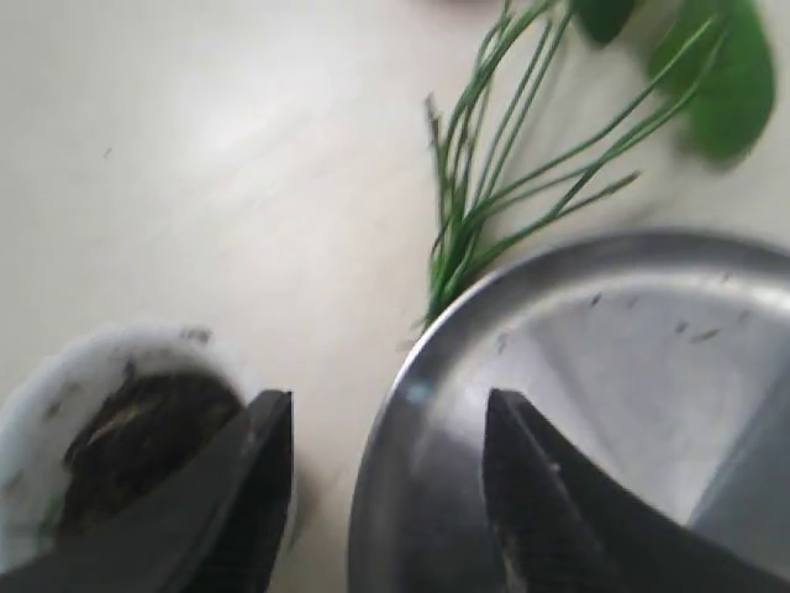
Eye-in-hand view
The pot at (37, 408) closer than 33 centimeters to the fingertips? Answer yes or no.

yes

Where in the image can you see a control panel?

control panel not visible

